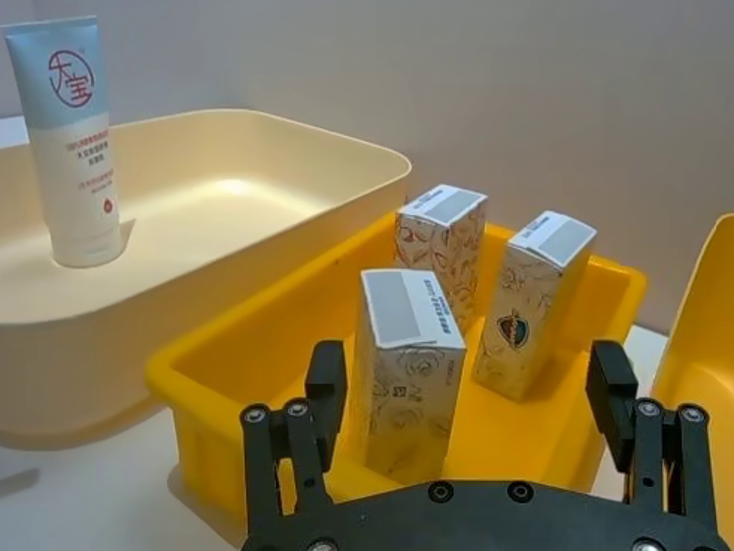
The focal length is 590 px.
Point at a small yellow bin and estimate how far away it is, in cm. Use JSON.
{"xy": [248, 357], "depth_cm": 30.0}
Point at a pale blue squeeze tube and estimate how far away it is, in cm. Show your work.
Location: (57, 54)
Opposite edges: (49, 21), (91, 265)
Size in pixels = √((91 − 49)² + (265 − 21)²) = 248 px
True size ≈ 17.4 cm
Depth = focal length × true size / size in pixels = 590 × 17.4 / 248 = 41.4 cm
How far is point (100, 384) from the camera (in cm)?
28.8
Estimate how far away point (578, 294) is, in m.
0.389
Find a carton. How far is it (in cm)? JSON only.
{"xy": [543, 260], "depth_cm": 30.8}
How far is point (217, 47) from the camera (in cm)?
59.9
